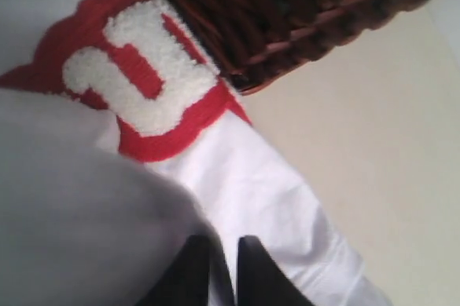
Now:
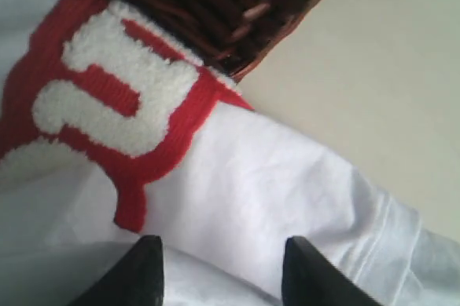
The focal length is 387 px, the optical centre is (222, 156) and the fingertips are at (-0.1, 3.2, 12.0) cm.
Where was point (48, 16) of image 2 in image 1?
out of view
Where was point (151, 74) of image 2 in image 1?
[178, 68]
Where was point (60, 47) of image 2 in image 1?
[104, 20]
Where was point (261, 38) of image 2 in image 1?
[272, 69]
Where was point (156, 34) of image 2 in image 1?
[186, 36]
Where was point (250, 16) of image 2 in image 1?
[272, 48]
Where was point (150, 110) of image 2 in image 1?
[169, 99]
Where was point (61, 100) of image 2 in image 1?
[92, 66]
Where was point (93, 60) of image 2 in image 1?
[131, 40]
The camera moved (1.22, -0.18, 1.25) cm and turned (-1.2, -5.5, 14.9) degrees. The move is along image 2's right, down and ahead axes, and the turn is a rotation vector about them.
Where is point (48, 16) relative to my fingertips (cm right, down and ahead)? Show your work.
Match in image 1: out of view, so can't triangulate
Depth ≈ 14.2 cm
Right of the camera = (x - centre x) · depth / focal length = (48 - 222) · 14.2 / 387 = -6.4 cm
Down from the camera = (y - centre y) · depth / focal length = (16 - 156) · 14.2 / 387 = -5.1 cm
Offset = (right, down, depth) - fingertips = (-6.4, -5.1, 14.2) - (-0.1, 3.2, 12.0) = (-6.3, -8.3, 2.2) cm
Between the fingers? no
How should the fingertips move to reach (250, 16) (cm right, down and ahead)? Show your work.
Match in image 1: (272, 48)
Lens distortion: small
Corrected for the turn = (272, 48) rotated by (1.2, 5.5, -14.9) degrees = (279, 23)
Disparity in x = 279 - 250 = 29 px
Pixels from centre = 279 - 222 = 57 px
Depth = (focal length · move right - pixels from centre · move ahead) / disparity = (387 · 1.22 - 57 · 1.25) / 29 = (472.14 - 71.25) / 29 = 400.89 / 29 = 13.8 cm
Right of the camera = (x - centre x) · depth / focal length = (250 - 222) · 13.8 / 387 = 1.0 cm
Down from the camera = (y - centre y) · depth / focal length = (16 - 156) · 13.8 / 387 = -5.0 cm
Offset = (right, down, depth) - fingertips = (1.0, -5.0, 13.8) - (-0.1, 3.2, 12.0) = (1.1, -8.2, 1.8) cm
Between the fingers? no
